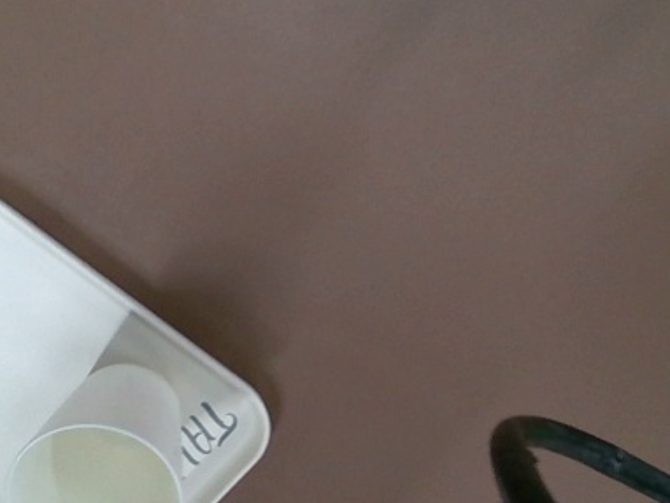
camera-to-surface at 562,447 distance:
21.4 cm.
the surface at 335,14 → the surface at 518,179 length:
12.3 cm.
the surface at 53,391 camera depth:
35.4 cm.
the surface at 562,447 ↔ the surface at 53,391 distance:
26.4 cm.
